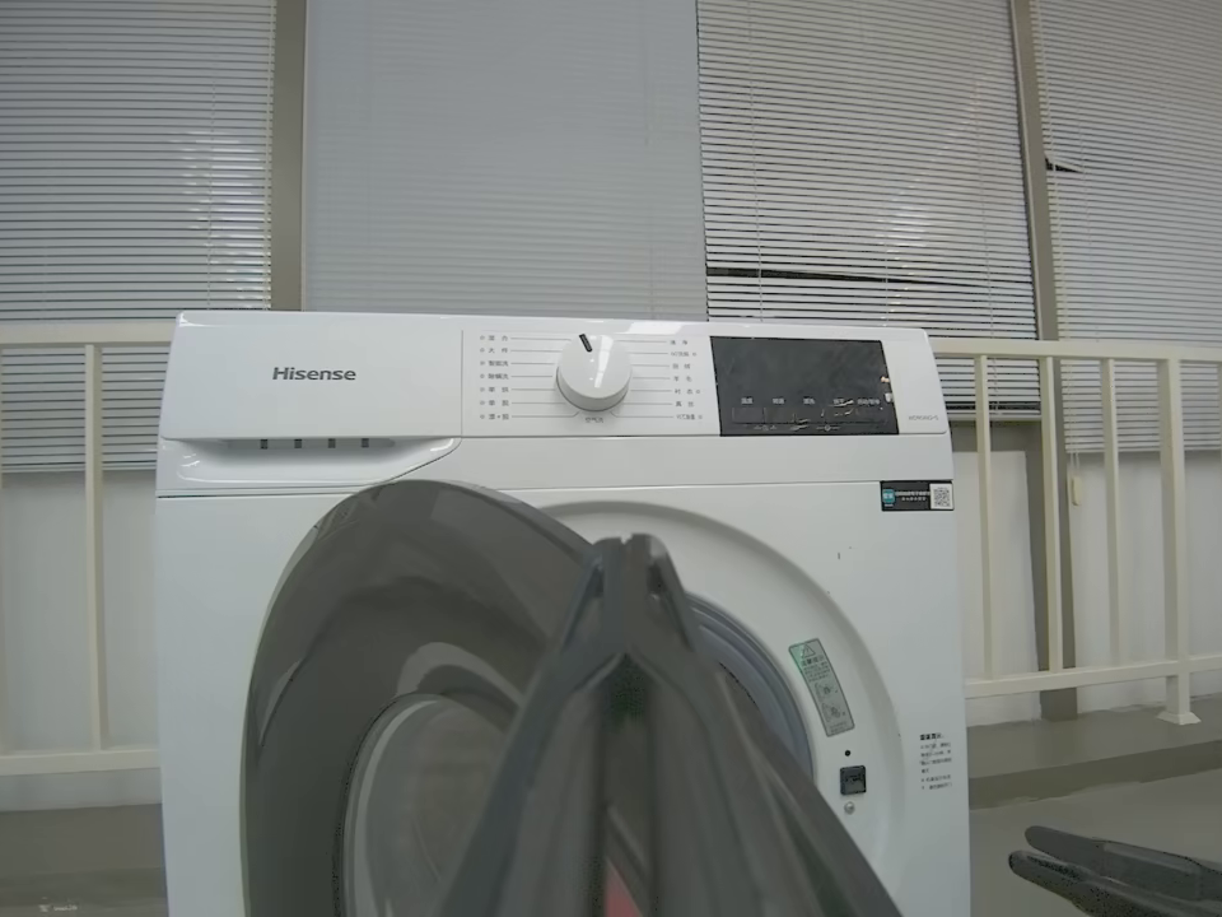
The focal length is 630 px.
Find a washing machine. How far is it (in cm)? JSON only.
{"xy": [760, 437], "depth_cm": 45.3}
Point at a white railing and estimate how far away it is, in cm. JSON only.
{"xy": [1003, 679], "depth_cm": 134.3}
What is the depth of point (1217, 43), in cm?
139.6
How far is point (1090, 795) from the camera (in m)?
1.193
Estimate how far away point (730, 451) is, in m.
0.449
